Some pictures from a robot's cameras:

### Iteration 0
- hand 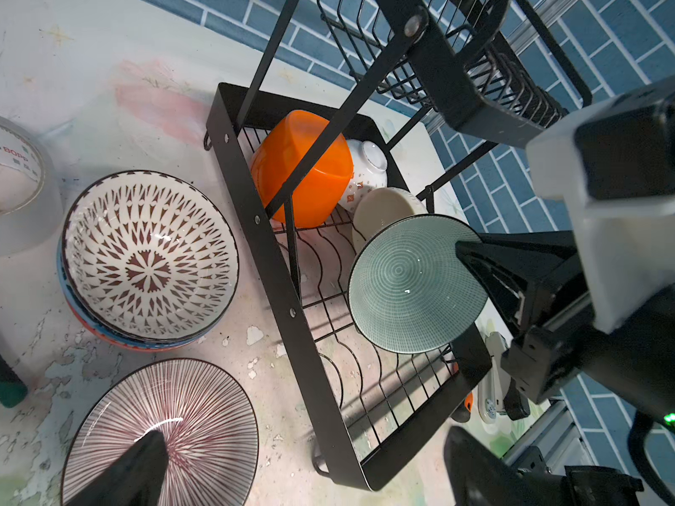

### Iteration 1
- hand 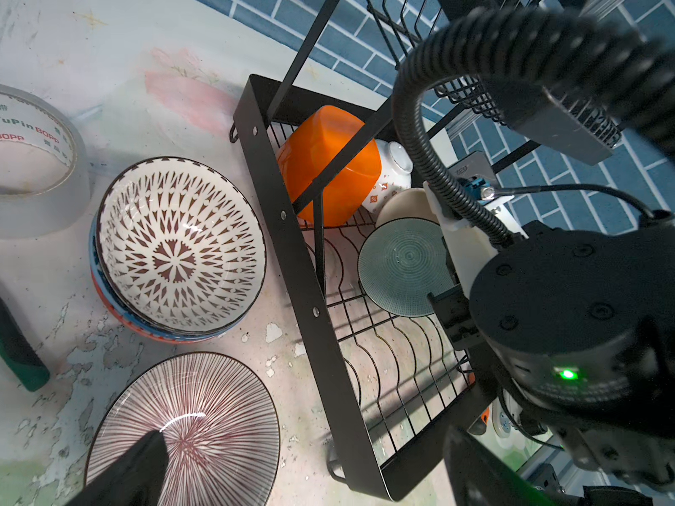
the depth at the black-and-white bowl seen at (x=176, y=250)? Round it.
About 8 inches from the camera.

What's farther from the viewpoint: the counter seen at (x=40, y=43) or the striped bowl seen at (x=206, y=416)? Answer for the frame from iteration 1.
The counter is the more distant one.

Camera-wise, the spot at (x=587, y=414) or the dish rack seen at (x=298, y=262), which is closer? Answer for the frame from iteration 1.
The nearer one is the spot at (x=587, y=414).

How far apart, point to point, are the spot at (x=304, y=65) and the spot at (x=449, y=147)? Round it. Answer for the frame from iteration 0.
Roughly 19 inches in a straight line.

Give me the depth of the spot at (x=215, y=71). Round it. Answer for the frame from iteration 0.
Roughly 17 inches.

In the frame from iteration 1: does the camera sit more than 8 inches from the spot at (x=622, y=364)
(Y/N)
N

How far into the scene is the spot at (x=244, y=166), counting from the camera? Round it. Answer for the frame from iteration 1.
Estimated at 14 inches.

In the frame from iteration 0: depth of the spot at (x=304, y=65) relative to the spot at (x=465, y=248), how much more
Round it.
The gap is 15 inches.

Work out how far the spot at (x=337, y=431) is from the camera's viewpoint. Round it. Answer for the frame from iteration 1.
The spot at (x=337, y=431) sits about 10 inches away.

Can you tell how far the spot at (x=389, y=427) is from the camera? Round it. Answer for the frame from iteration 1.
It's roughly 13 inches from the lens.

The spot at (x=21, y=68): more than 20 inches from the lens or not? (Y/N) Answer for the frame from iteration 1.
N

